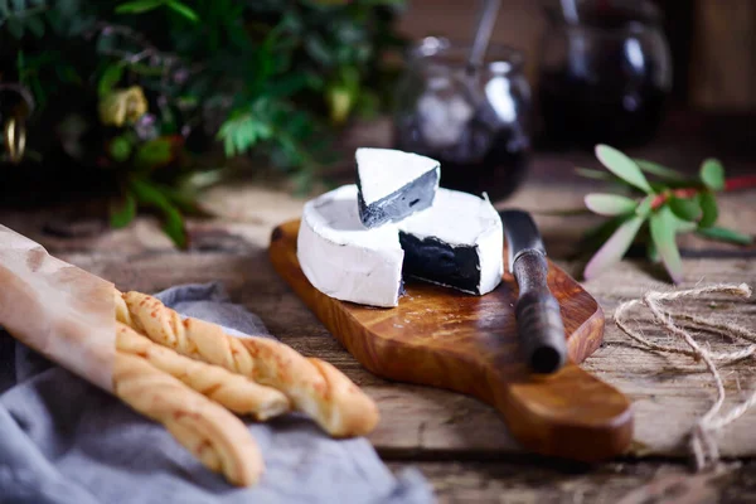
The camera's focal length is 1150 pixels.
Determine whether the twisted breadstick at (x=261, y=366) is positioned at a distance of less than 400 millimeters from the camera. nope
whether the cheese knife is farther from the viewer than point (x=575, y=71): nope
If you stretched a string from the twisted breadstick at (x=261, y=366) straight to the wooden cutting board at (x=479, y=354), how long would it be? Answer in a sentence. The wooden cutting board at (x=479, y=354) lies at a distance from the twisted breadstick at (x=261, y=366) of about 117 millimeters.
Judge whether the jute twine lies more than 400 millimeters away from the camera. yep
